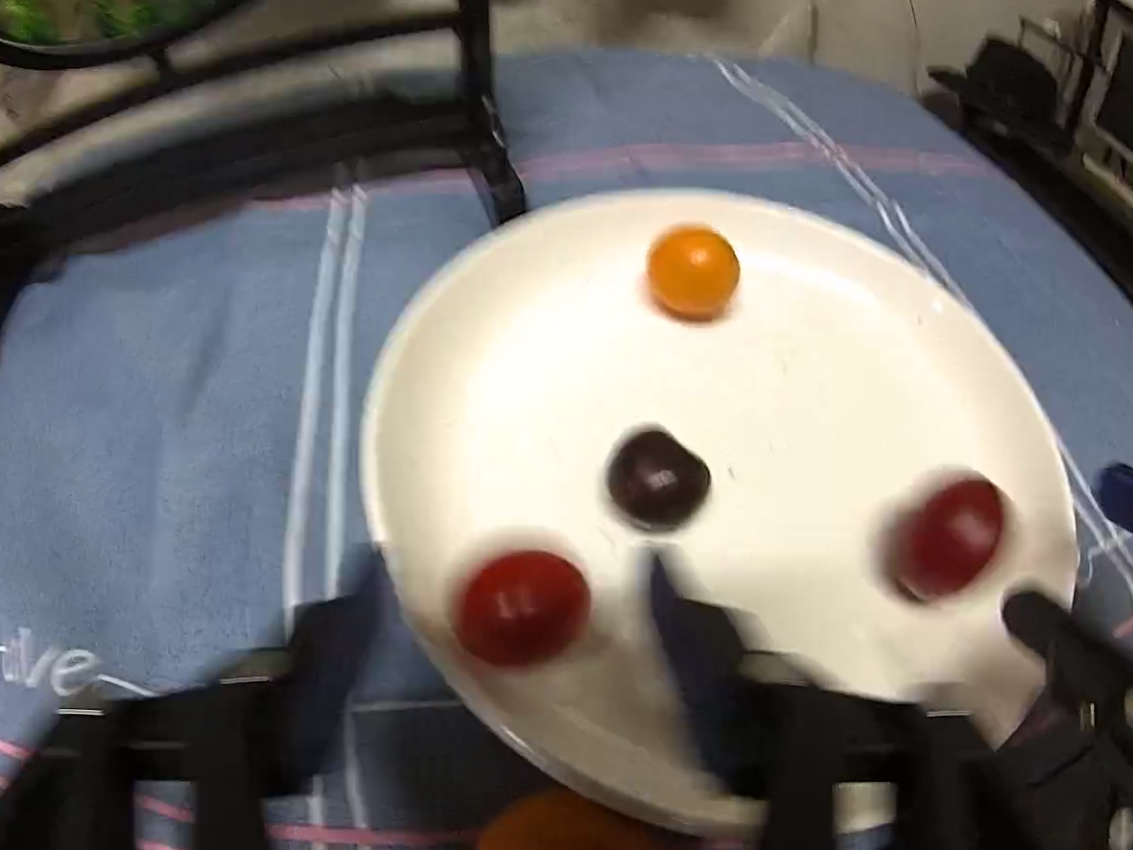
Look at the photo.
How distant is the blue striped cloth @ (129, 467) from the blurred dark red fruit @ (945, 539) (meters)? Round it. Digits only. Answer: 0.29
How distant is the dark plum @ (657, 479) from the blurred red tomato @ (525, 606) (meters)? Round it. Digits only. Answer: 0.06
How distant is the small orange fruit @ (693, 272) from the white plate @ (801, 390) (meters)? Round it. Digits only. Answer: 0.06
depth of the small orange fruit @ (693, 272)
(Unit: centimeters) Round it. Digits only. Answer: 22
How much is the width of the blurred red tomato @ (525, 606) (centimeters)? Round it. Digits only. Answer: 3
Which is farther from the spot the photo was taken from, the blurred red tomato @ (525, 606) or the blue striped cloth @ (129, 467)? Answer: blue striped cloth
